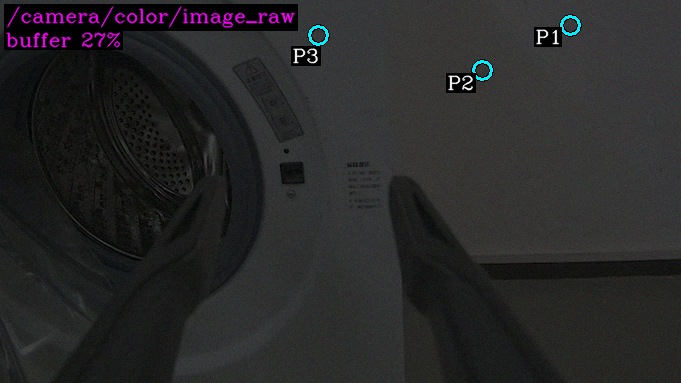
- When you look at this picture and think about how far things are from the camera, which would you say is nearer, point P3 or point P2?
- Should be point P3.
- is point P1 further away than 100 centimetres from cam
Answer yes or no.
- No.
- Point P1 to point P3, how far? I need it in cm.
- It comes to 65.7 centimetres.
